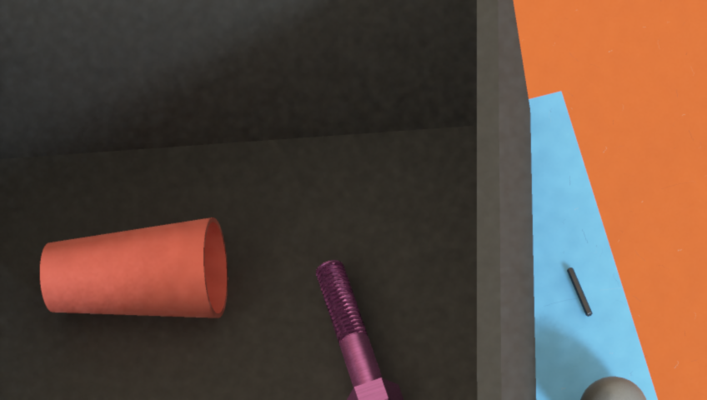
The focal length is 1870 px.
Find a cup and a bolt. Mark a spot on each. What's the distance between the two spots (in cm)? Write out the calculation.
Cup: at (139, 272), depth: about 121.5 cm
Bolt: at (353, 336), depth: about 120.0 cm
Offset in the image plane: about 14.5 cm
Depth offset = 121.5 - 120.0 = 1.5 cm
Total distance = sqrt(offset in the image plane^2 + depth offset^2) = sqrt(14.5^2 + 1.5^2) = 14.6 cm
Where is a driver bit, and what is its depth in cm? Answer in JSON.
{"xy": [579, 292], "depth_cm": 121.8}
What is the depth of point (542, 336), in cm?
120.9
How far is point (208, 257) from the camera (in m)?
1.268
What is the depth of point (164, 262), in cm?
121.2
